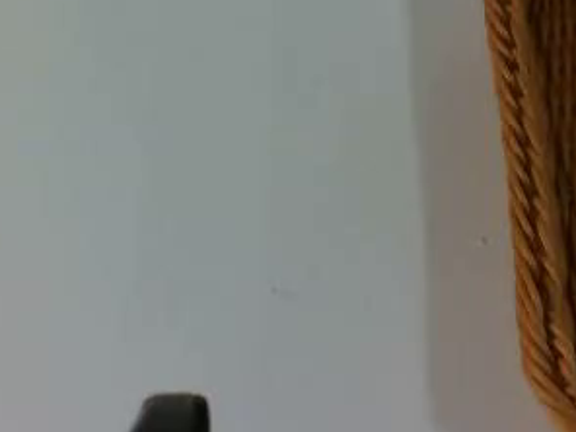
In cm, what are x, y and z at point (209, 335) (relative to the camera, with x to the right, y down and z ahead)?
(-3.0, 4.6, 46.2)

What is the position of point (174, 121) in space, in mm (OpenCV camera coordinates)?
(-51, -42, 528)

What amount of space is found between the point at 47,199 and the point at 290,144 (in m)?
0.11

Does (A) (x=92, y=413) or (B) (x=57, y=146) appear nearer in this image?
(A) (x=92, y=413)

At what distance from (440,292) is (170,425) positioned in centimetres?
34.4

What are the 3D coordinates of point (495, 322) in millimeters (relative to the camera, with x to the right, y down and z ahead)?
(79, 41, 466)

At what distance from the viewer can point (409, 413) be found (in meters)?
0.44

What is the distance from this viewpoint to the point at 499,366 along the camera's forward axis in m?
0.46

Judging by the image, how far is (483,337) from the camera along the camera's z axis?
1.516ft

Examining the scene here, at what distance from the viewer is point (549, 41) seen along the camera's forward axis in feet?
1.79

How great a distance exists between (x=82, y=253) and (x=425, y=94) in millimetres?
170

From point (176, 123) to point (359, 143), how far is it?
0.08 meters

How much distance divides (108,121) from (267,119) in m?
0.07

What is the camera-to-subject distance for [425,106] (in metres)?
0.53

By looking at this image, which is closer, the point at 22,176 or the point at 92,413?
the point at 92,413

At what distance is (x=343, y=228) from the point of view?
492mm

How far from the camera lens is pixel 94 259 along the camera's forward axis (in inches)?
18.98

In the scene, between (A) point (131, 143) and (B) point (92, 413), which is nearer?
(B) point (92, 413)

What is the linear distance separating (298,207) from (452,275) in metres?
0.07

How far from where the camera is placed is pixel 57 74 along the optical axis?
54.5 centimetres

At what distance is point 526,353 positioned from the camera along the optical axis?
0.40 m
